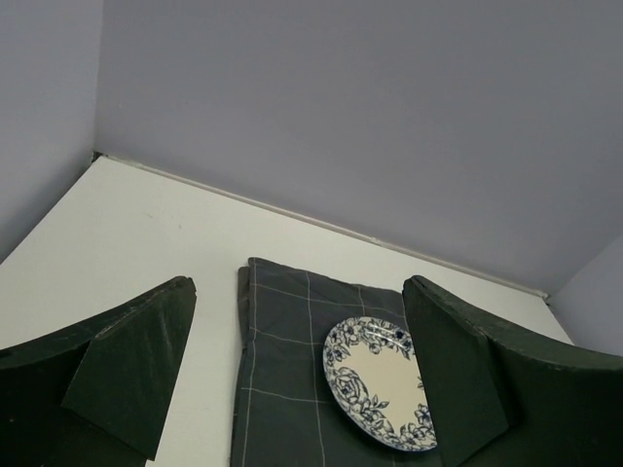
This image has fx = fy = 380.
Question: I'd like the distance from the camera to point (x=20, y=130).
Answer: Somewhere near 0.478 m.

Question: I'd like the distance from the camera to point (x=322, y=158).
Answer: Somewhere near 0.767 m.

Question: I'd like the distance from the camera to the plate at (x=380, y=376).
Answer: Somewhere near 0.566 m.

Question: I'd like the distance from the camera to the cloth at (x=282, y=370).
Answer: Somewhere near 0.509 m.

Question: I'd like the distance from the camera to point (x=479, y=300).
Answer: Somewhere near 0.864 m.

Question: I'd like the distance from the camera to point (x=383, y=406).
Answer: Somewhere near 0.525 m.

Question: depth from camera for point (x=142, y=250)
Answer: 0.578 m from the camera.

